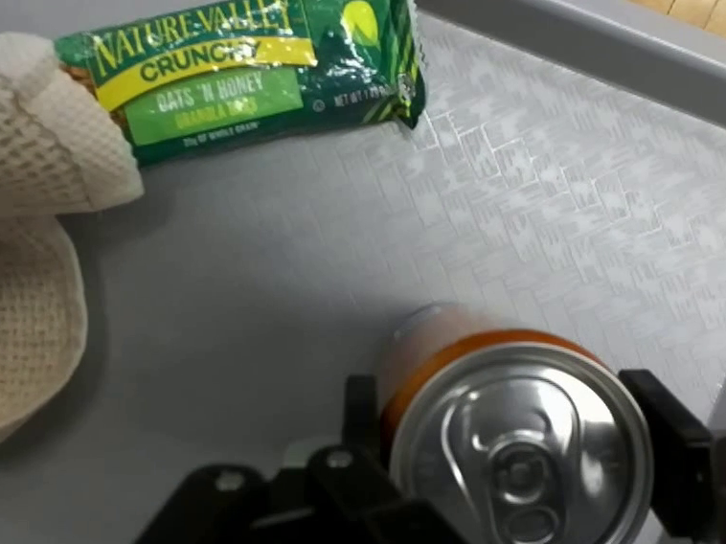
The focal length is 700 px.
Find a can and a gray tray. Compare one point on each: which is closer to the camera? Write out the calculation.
Can: at (515, 434), depth ≈ 14.9 cm
Gray tray: at (567, 207), depth ≈ 23.7 cm
Depths: 14.9 < 23.7
Answer: can
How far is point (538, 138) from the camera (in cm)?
23.5
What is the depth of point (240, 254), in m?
0.239
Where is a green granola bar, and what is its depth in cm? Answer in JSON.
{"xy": [217, 75], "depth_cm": 20.9}
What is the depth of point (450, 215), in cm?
23.7
